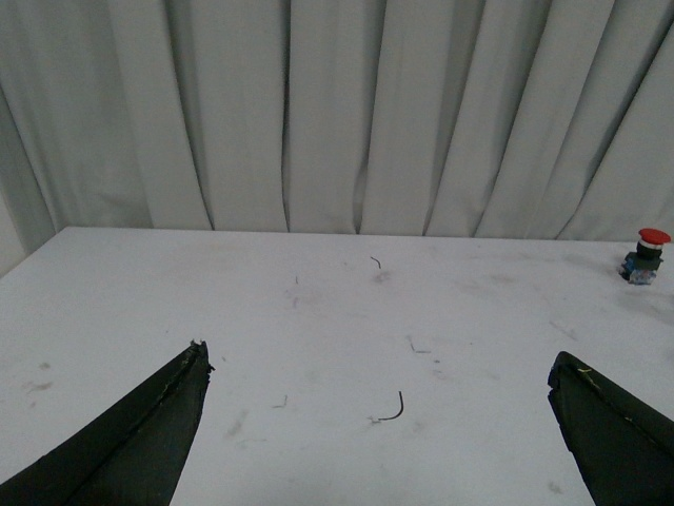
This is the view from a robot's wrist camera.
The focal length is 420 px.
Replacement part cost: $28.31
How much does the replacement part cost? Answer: $28.31
Is the separation between the spot at pixel column 225, row 104 and the camera under 430mm? Answer: No.
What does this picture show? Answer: It shows a scuffed white tabletop in front of a pale grey curtain, with a red-topped push button near the right edge and two dark gripper fingers in the foreground.
What is the depth value of the red button at column 645, row 254? Answer: Around 590mm.
Roughly how far is the red button at column 645, row 254 from the spot at pixel column 298, row 225 in the actual scene? Answer: Around 514mm.
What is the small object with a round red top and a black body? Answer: It looks like a push button, of the emergency-stop kind.
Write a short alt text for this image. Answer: A gripper's view of a marked white table with a grey curtain behind it.
